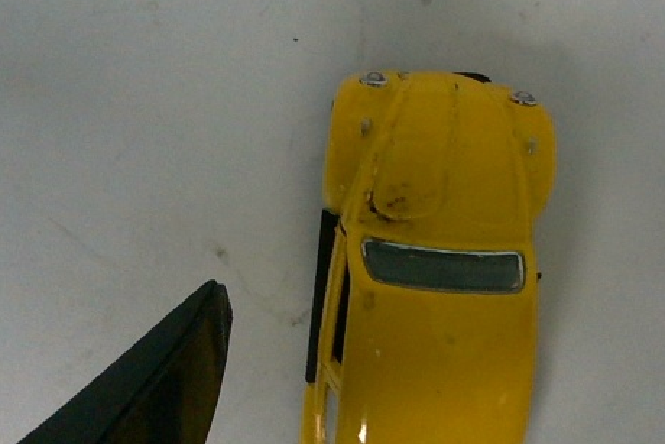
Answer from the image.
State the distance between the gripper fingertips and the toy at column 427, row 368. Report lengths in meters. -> 0.014 m
